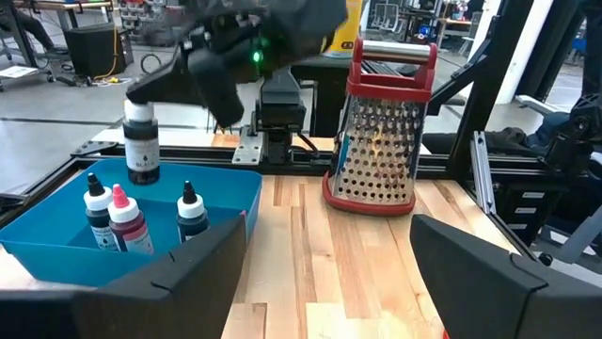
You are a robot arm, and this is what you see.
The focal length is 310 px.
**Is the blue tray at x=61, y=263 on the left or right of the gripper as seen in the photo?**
Left.

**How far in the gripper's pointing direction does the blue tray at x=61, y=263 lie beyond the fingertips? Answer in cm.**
About 17.0 cm.

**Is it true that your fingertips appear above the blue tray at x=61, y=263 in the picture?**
Yes.

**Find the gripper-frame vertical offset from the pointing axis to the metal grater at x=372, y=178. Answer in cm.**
Down by 11.2 cm.

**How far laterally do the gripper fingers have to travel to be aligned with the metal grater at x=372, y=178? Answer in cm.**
Right by 9.4 cm.

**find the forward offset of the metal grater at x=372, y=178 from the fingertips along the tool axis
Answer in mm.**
About 337 mm.

